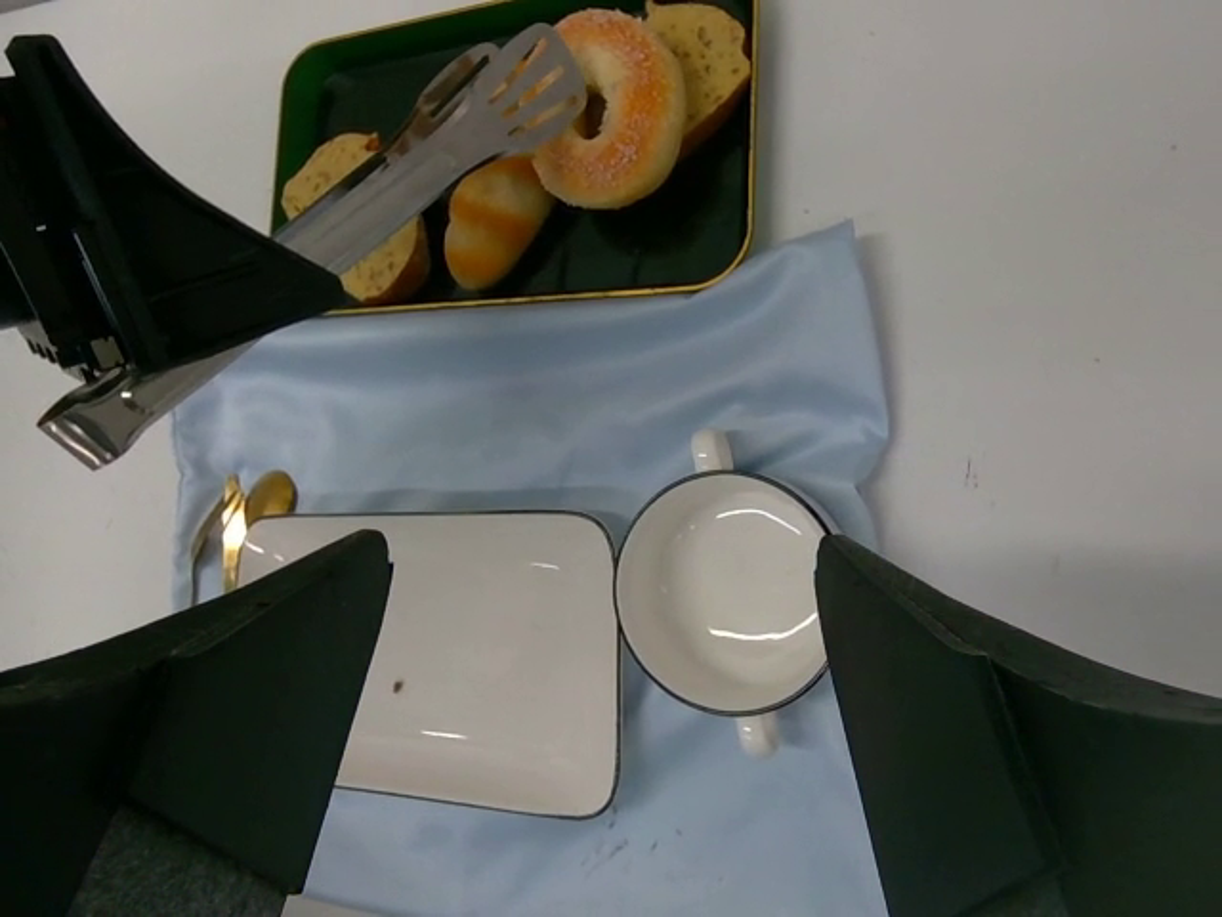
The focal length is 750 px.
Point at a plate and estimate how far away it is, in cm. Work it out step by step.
Location: (489, 702)
Opposite edges: (430, 516), (430, 797)
Span in pixels = 797 - 516 = 281 px
Real span ≈ 15.1 cm
Depth = focal length × real span / span in pixels = 750 × 15.1 / 281 = 40.3 cm
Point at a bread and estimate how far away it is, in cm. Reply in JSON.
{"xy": [392, 276], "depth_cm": 43.7}
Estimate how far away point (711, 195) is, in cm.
39.8
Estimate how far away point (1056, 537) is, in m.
0.33
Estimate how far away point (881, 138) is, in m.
0.37
